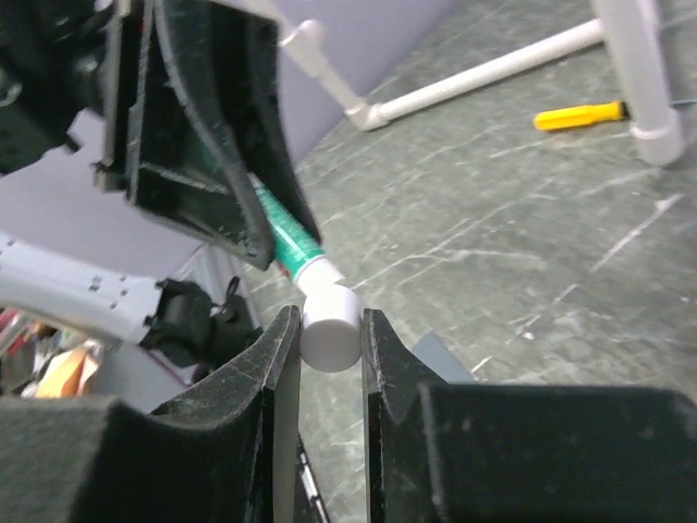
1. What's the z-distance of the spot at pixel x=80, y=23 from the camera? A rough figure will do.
10 inches.
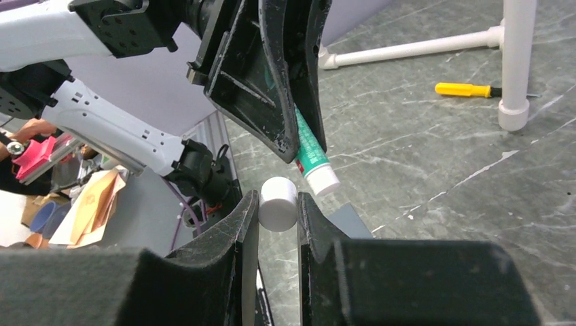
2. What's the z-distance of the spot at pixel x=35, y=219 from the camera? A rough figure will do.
92 inches.
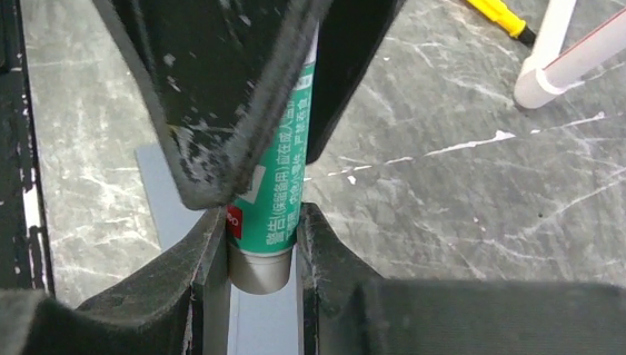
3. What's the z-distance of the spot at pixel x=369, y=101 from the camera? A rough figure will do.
18 inches.
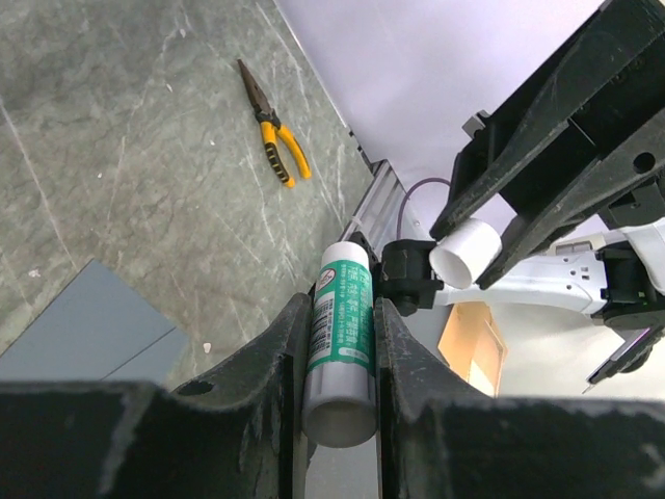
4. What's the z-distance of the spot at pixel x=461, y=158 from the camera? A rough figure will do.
9 inches.
